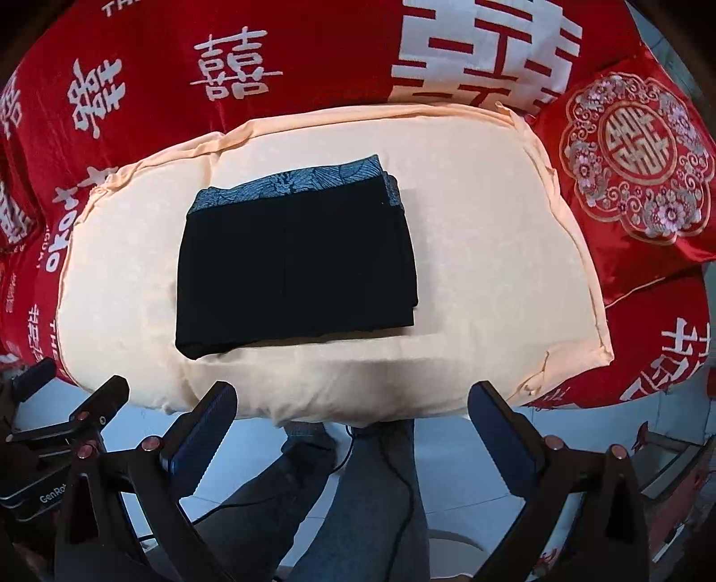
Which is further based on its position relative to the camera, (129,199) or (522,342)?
(129,199)

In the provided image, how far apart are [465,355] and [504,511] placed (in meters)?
0.934

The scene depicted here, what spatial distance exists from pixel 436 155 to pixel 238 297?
0.358 metres

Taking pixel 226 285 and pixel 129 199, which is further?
pixel 129 199

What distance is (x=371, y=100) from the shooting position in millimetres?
395

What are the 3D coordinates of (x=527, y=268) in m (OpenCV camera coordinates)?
(0.247, -0.050, 0.329)

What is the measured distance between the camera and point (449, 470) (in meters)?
0.760

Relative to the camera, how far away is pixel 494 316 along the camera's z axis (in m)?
0.326

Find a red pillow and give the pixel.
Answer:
(636,157)

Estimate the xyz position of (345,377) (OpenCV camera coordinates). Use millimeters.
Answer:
(-9, 91, 337)

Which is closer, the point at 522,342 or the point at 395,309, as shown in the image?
the point at 395,309

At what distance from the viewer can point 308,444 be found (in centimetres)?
68.1

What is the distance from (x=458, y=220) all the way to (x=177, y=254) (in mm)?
447

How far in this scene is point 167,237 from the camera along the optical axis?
0.400 metres

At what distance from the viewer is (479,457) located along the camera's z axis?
75.9 cm

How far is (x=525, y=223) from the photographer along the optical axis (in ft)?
1.123

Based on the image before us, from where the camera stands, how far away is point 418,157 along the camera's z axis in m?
0.379

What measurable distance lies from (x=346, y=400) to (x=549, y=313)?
309mm
